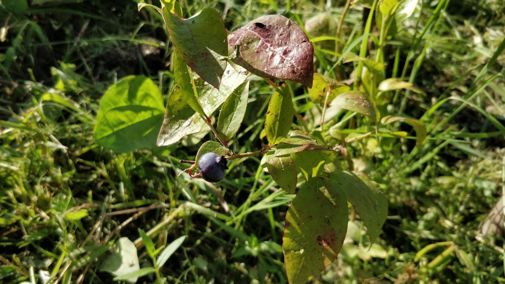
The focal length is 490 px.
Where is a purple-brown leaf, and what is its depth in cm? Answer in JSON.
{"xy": [275, 49], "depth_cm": 18.2}
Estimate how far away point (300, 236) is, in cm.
20.8
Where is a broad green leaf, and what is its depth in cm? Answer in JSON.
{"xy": [313, 230], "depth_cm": 20.9}
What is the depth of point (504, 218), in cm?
29.3
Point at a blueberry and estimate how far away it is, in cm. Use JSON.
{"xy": [212, 167], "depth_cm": 19.3}
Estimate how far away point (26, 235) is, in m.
0.287
